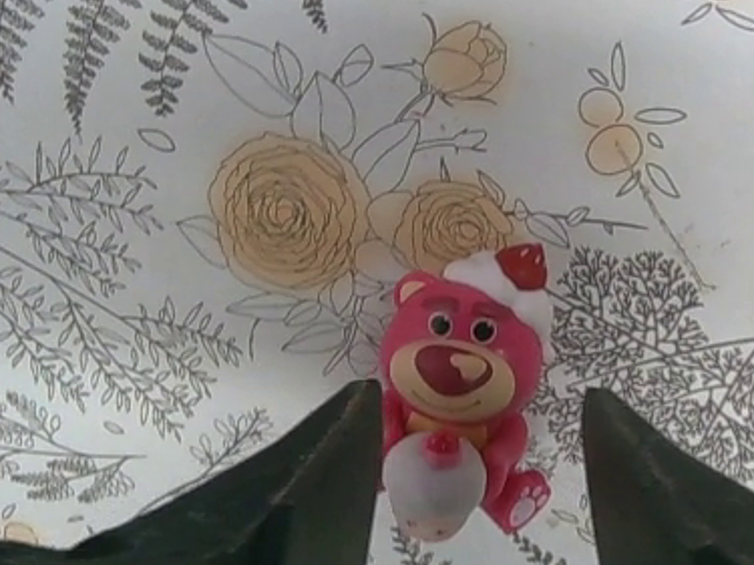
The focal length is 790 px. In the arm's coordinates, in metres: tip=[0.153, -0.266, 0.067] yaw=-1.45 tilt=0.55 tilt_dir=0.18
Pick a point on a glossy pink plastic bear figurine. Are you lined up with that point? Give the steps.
Glossy pink plastic bear figurine: pixel (465, 346)
Where the gripper would land: (483, 375)
Error right in the picture ≈ -0.003 m
Error up in the picture ≈ 0.005 m
Picture right, in the arm's axes = (cos(yaw), sin(yaw)) = (cos(-1.45), sin(-1.45)) = (0.121, -0.993)
Picture up, in the arm's axes = (-sin(yaw), cos(yaw)) = (0.993, 0.121)
Move = error right · picture right + error up · picture up = -0.003 · (0.121, -0.993) + 0.005 · (0.993, 0.121) = (0.005, 0.004) m
Goal = tip + move = (0.153, -0.266) + (0.005, 0.004) = (0.158, -0.262) m
Length of the move = √(0.005² + 0.004²) = 0.006 m
Lined up (within 0.02 m)? 0.006 < 0.02, so yes
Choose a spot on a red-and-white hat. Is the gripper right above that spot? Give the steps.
Red-and-white hat: pixel (509, 276)
Where the gripper would land: (483, 375)
Error right in the picture ≈ 0.005 m
Error up in the picture ≈ 0.017 m
Picture right, in the arm's axes = (cos(yaw), sin(yaw)) = (cos(-1.45), sin(-1.45)) = (0.121, -0.993)
Picture up, in the arm's axes = (-sin(yaw), cos(yaw)) = (0.993, 0.121)
Move = error right · picture right + error up · picture up = 0.005 · (0.121, -0.993) + 0.017 · (0.993, 0.121) = (0.017, -0.003) m
Goal = tip + move = (0.153, -0.266) + (0.017, -0.003) = (0.170, -0.269) m
Length of the move = √(0.017² + (-0.003)²) = 0.017 m
Lined up (within 0.02 m)? 0.017 < 0.02, so yes
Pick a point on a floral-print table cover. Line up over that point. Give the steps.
Floral-print table cover: pixel (206, 75)
Where the gripper would land: (483, 375)
Error right in the picture ≈ -0.067 m
Error up in the picture ≈ 0.057 m
Picture right, in the arm's axes = (cos(yaw), sin(yaw)) = (cos(-1.45), sin(-1.45)) = (0.121, -0.993)
Picture up, in the arm's axes = (-sin(yaw), cos(yaw)) = (0.993, 0.121)
Move = error right · picture right + error up · picture up = -0.067 · (0.121, -0.993) + 0.057 · (0.993, 0.121) = (0.048, 0.073) m
Goal = tip + move = (0.153, -0.266) + (0.048, 0.073) = (0.201, -0.193) m
Length of the move = √(0.048² + 0.073²) = 0.087 m
Lined up before moving (within 0.02 m)? 0.087 ≥ 0.02, so no
